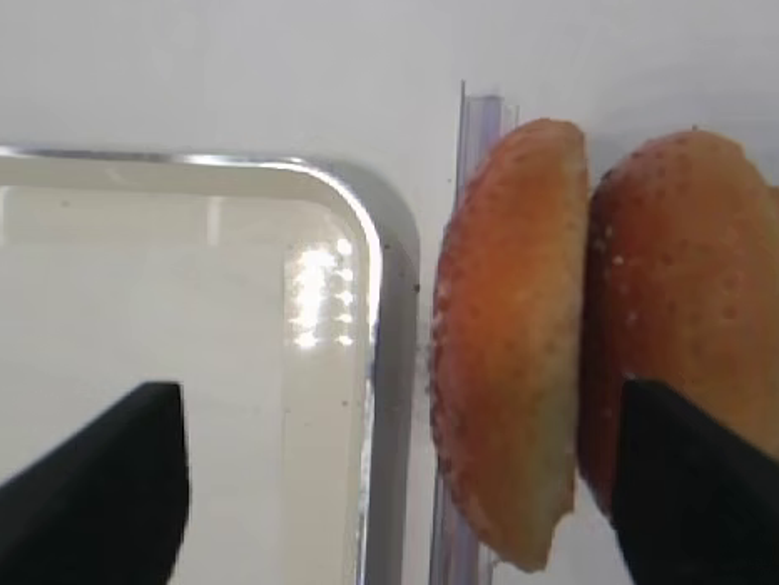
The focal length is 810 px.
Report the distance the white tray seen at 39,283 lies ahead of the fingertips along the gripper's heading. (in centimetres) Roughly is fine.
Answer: ~14 cm
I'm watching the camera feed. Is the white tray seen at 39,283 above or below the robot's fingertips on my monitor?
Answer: above
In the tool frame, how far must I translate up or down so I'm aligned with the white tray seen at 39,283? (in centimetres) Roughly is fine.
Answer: down by 3 cm
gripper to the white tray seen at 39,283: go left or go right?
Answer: left
